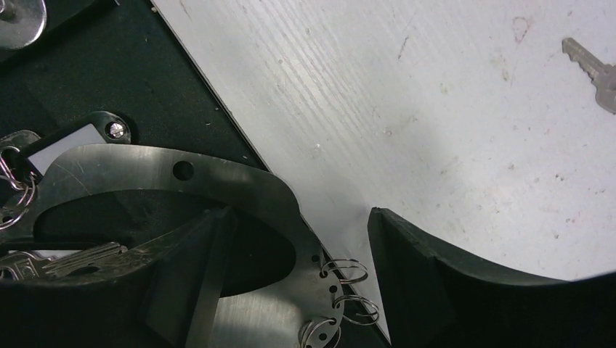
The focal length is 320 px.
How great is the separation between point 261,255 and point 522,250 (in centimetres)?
14.4

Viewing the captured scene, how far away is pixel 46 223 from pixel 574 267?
27.4cm

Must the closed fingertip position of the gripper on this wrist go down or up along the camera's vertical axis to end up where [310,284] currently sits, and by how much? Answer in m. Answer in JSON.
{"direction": "down", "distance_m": 0.037}

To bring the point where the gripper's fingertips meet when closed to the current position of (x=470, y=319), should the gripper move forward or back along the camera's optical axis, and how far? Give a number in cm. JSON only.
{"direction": "back", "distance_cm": 8.7}

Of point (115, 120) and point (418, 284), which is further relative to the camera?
point (115, 120)

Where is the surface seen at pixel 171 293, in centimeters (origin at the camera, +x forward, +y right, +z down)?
(8.5, -3.6, 3.3)

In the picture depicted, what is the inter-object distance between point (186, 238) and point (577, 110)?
0.20 metres

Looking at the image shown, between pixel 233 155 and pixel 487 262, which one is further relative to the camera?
pixel 233 155

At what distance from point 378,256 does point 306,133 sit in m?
0.07

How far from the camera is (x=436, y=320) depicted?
7.7 cm

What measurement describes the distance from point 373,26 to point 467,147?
0.08 meters

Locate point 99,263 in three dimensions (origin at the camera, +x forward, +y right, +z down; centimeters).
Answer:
(13.9, -9.2, 4.0)

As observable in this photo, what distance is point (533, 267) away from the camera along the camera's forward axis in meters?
0.17

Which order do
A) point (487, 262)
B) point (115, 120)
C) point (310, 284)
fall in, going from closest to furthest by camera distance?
point (487, 262)
point (115, 120)
point (310, 284)

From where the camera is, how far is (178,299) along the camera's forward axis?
0.294 ft

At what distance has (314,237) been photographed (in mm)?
154

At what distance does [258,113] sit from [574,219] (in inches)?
7.24

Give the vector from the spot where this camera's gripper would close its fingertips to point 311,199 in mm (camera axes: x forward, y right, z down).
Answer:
(5, 6, -6)

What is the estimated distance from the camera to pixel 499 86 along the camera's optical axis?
0.523 ft

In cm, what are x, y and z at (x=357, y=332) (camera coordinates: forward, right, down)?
(16.6, 2.8, 8.4)

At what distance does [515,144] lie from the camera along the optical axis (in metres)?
0.17

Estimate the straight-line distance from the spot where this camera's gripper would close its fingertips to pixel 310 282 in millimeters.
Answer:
37

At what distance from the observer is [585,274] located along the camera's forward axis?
0.593ft

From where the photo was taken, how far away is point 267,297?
15.5 centimetres

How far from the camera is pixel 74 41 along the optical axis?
0.13 m

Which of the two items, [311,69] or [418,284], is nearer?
[418,284]

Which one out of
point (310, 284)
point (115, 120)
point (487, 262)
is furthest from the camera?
point (310, 284)
